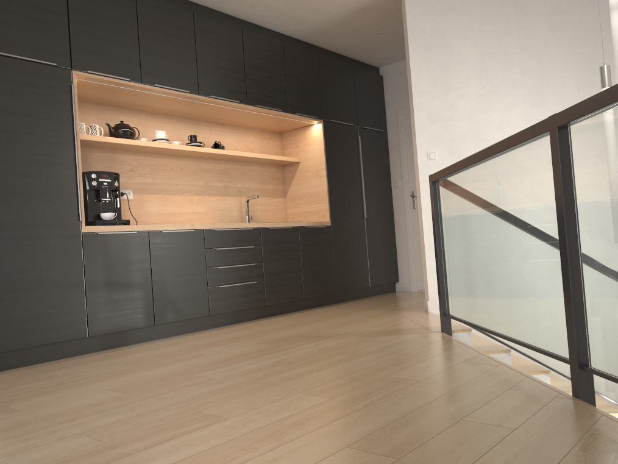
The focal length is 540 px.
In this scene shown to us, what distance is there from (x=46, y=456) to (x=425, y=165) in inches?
137

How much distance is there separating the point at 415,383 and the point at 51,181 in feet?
8.52

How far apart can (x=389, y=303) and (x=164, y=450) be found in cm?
378

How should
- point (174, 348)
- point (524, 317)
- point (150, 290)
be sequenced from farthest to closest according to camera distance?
point (150, 290) > point (174, 348) > point (524, 317)

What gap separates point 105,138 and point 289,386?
268 centimetres

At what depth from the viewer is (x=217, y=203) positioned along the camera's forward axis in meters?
5.22

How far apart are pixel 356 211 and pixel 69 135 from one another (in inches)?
124

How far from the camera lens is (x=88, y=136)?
158 inches

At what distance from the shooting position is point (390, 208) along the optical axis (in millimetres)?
6402

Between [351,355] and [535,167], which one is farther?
[351,355]

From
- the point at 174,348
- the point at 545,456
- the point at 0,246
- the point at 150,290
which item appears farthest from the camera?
the point at 150,290

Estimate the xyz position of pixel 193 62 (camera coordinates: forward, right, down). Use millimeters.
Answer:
(4380, -936, -1373)

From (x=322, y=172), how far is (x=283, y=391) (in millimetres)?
3554

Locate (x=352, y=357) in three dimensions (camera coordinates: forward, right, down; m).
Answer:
(2.85, 0.23, 0.66)

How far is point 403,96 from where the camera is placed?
6328 millimetres

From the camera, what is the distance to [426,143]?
4.43 m

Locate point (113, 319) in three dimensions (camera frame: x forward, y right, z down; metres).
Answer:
(3.70, -1.34, 0.60)

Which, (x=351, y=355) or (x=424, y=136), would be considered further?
(x=424, y=136)

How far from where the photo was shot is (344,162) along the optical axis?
19.0 ft

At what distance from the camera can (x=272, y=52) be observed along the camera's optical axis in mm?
5080

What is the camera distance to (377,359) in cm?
276

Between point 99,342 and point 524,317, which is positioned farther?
point 99,342

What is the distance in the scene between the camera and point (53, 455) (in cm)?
171
